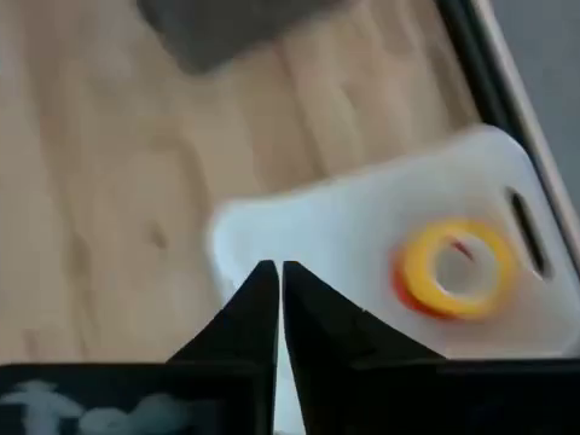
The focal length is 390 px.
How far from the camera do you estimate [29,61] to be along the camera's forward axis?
32.1 centimetres

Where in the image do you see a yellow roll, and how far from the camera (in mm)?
(457, 266), 264 mm

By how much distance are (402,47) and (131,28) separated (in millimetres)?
231

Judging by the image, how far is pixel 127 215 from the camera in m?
0.308

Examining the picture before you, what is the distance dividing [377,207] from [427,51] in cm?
13.8

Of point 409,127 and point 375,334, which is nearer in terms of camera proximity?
point 375,334

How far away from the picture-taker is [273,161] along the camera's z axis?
0.318m

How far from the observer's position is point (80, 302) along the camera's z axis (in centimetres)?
29.9

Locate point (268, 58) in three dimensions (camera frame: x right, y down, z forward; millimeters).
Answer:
(-18, -133, 328)

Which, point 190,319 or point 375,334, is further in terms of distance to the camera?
point 190,319

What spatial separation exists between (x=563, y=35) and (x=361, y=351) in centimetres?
39.1

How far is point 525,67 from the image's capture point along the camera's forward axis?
1.097ft

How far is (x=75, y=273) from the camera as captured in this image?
0.301m

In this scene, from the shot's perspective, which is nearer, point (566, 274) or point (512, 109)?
point (566, 274)

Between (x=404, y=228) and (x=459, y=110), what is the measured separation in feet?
0.354

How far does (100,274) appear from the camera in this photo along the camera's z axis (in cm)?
30.2

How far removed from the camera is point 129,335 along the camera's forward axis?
0.976ft

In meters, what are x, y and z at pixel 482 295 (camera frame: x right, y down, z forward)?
(0.121, 0.049, 0.262)
